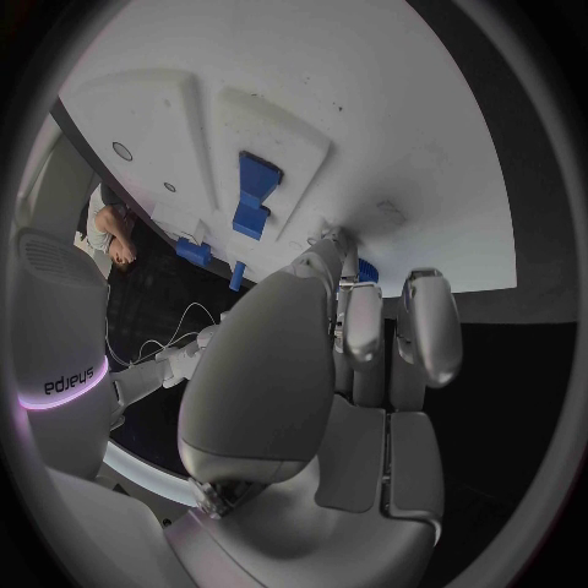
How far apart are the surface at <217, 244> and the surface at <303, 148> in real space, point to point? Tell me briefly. Looks like 22.9 cm.
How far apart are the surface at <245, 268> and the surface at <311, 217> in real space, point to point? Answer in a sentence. That's roughly 17.8 cm.
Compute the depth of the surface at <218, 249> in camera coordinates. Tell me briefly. 26.6 cm or so.
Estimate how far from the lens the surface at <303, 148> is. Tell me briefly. 6.0 cm from the camera.
